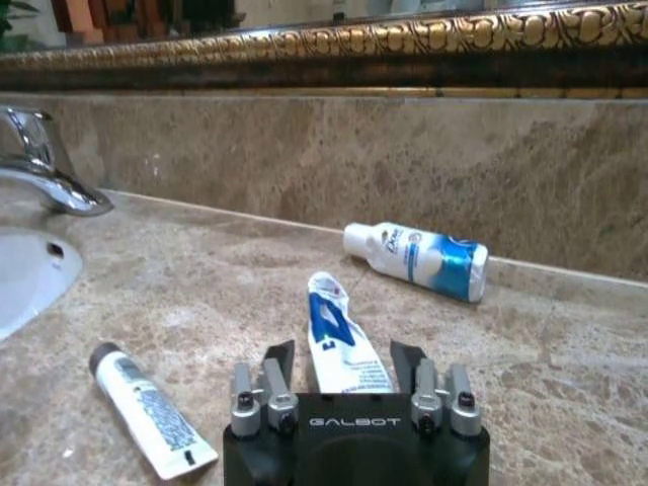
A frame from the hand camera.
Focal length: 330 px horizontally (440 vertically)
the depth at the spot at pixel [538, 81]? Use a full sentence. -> The z-distance from the camera to the spot at pixel [538, 81] is 29.6 cm.
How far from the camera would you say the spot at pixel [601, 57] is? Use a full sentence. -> The distance from the camera to the spot at pixel [601, 57] is 26.9 cm.
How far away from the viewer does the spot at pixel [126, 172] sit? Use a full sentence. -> Looking through the camera, the spot at pixel [126, 172] is about 55.8 cm away.
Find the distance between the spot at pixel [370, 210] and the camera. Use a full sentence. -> The distance from the camera to the spot at pixel [370, 210] is 39.6 cm.
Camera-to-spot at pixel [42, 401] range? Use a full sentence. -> The estimated depth of the spot at pixel [42, 401] from the camera is 23.0 cm.
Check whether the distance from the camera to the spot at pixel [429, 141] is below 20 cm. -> no
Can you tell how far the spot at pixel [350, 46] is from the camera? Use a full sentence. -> The distance between the lens and the spot at pixel [350, 46] is 34.2 cm.
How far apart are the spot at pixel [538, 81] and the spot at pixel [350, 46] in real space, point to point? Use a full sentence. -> The actual distance between the spot at pixel [538, 81] and the spot at pixel [350, 46] is close to 17.9 cm.
